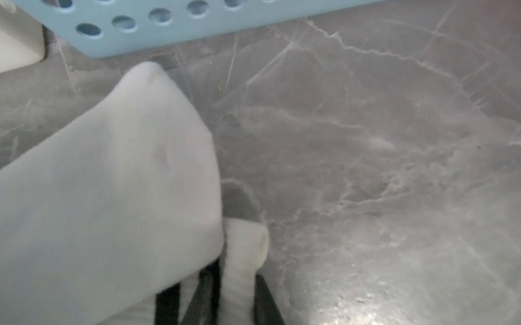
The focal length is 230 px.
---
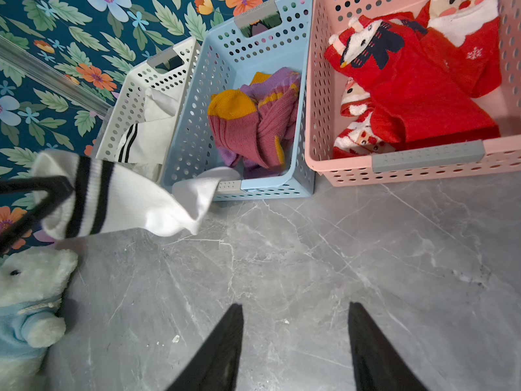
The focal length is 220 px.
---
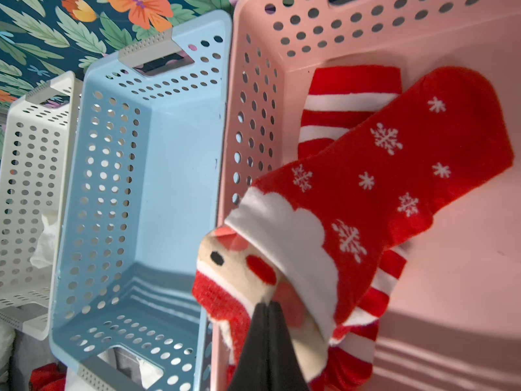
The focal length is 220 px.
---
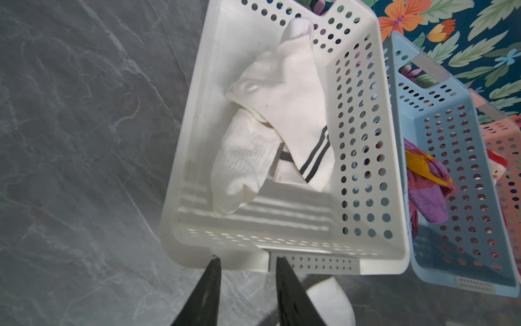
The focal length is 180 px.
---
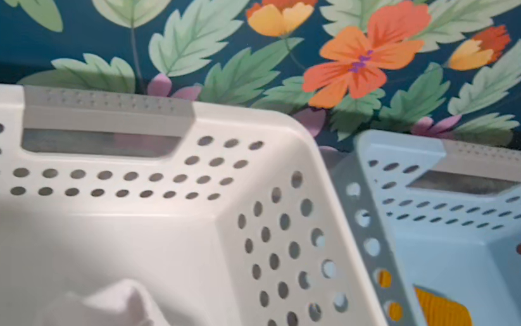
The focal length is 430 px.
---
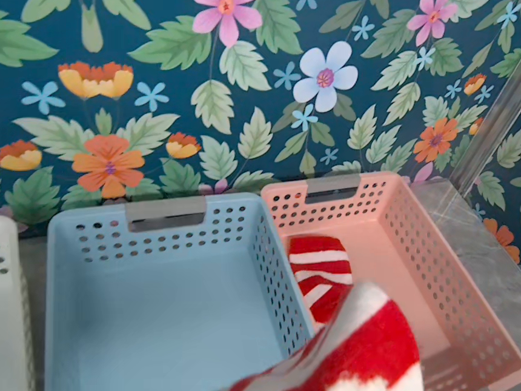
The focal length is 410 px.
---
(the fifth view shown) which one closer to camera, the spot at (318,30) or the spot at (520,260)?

Closer: the spot at (318,30)

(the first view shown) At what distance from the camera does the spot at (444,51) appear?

I'd say 11.2 cm.

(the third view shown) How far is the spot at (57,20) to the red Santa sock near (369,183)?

Somewhere around 41.6 cm.

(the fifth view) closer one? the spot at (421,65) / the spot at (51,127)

The spot at (51,127) is in front.

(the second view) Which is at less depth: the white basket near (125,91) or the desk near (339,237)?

The desk is the nearer one.

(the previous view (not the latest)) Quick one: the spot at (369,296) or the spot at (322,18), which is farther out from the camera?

The spot at (322,18) is the more distant one.

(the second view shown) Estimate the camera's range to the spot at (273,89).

Close to 30.8 cm.

